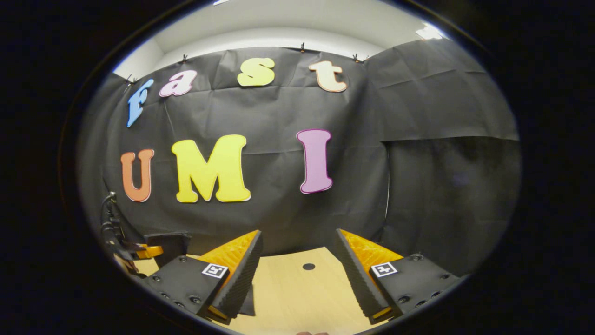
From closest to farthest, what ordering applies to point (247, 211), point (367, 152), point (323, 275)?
1. point (323, 275)
2. point (247, 211)
3. point (367, 152)

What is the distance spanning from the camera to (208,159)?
62.7cm

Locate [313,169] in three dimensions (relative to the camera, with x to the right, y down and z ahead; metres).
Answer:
(0.076, -0.011, 0.773)

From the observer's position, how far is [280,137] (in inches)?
28.98

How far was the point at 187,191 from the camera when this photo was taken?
0.587 m

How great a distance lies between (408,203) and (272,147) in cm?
92.8

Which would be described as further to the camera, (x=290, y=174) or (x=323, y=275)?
(x=290, y=174)

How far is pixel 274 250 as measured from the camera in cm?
73.3

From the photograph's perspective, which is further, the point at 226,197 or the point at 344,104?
the point at 344,104

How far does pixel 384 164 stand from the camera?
92.9 centimetres

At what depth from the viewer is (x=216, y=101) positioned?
63.1 centimetres

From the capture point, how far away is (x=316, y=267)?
1.889 feet

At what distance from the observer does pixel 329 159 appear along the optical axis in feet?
2.661

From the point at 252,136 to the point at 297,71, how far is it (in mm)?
621

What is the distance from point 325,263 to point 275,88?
3.623 feet

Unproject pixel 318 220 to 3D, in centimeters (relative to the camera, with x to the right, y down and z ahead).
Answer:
(11.4, 32.0, 80.1)

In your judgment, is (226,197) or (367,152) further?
(367,152)

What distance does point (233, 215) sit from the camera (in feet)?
2.158

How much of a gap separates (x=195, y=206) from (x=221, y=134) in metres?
0.430

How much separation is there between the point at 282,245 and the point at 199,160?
2.228 ft

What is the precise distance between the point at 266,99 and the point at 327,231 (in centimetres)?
92.0

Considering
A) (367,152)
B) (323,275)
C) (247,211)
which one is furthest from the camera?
(367,152)

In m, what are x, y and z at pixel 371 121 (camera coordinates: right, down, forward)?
(0.528, -0.410, 0.941)
